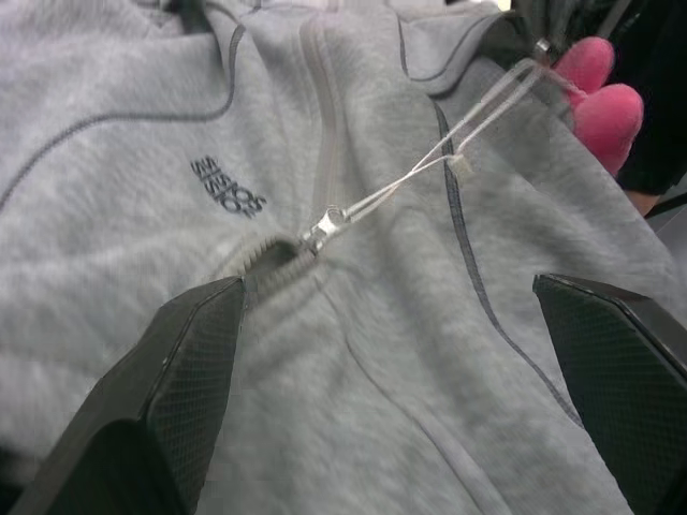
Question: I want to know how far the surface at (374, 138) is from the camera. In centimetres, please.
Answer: 18.4 centimetres

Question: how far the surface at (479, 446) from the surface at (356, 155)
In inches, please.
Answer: 4.8 inches

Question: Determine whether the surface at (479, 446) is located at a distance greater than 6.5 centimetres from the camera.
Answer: yes

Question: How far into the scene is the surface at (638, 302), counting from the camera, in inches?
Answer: 3.0 inches

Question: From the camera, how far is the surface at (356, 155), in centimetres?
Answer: 18.3 centimetres

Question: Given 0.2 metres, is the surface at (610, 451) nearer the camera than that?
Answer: yes

